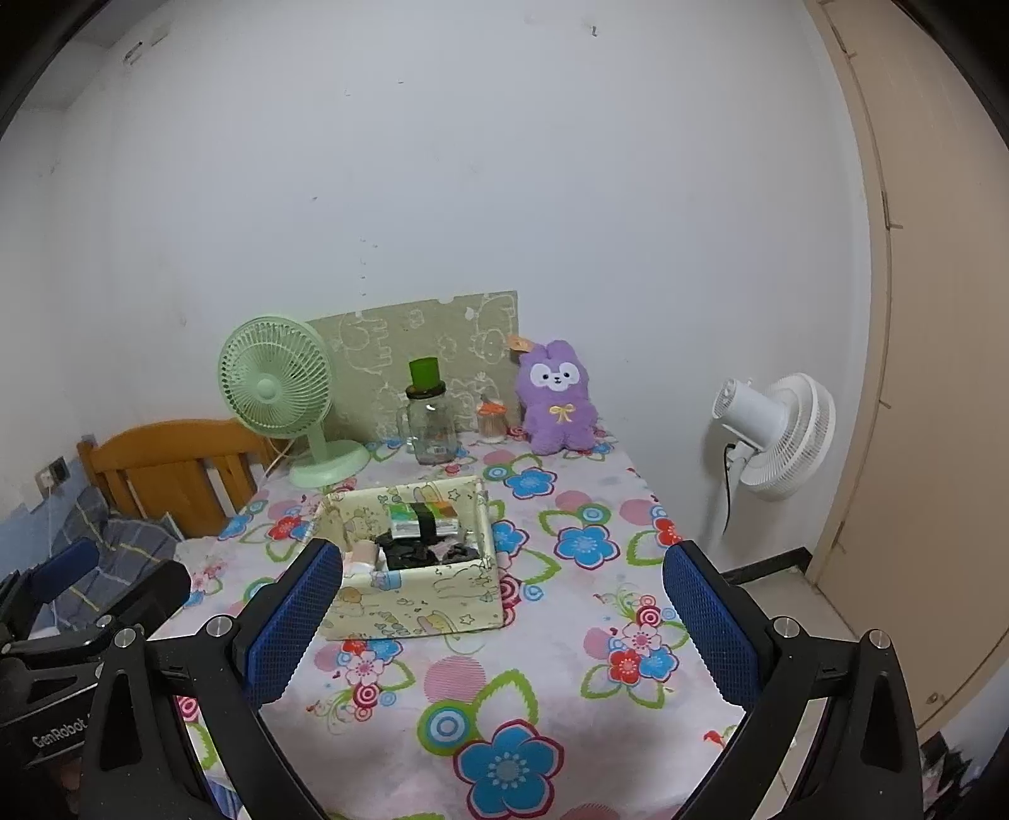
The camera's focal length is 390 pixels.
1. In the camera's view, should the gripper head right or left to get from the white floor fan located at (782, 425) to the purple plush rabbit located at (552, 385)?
left
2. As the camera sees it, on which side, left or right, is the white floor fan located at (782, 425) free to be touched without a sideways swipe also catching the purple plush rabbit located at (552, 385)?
right
